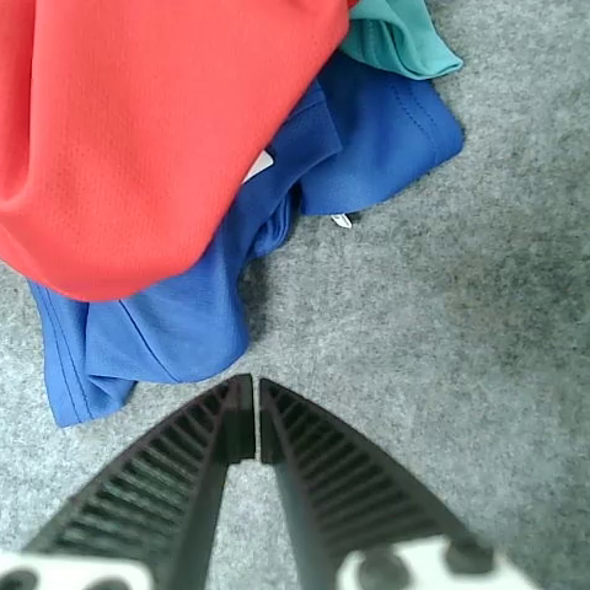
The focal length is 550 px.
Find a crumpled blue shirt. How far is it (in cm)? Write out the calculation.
Pixel: (178, 320)
Edges: (46, 385), (437, 95)
Apparent size = √((437 − 46)² + (385 − 95)²) = 487 px
True size ≈ 21.6 cm
Depth = focal length × true size / apparent size = 550 × 21.6 / 487 = 24.4 cm
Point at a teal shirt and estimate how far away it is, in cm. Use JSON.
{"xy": [398, 42], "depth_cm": 21.2}
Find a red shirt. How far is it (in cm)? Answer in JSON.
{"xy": [141, 123], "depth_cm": 13.3}
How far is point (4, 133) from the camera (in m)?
0.131
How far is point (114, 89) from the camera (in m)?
0.130
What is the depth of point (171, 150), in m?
0.136
